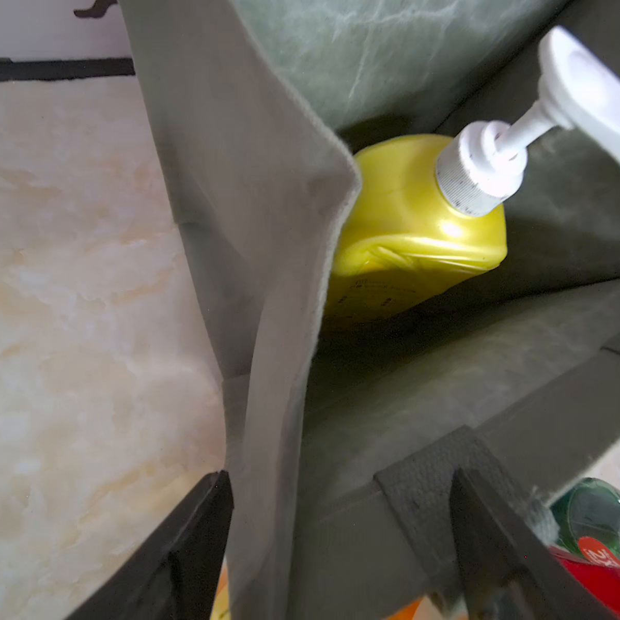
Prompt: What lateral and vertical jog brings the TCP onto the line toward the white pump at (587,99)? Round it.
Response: 8 cm right, 9 cm up

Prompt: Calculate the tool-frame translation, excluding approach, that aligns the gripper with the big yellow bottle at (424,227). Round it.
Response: 4 cm right, 4 cm up

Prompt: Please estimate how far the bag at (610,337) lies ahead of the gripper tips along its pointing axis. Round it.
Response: about 5 cm

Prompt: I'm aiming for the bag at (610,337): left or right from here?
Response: right

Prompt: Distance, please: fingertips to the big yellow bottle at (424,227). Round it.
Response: about 12 cm

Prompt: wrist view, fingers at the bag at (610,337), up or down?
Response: up

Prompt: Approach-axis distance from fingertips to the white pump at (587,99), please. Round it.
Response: about 6 cm

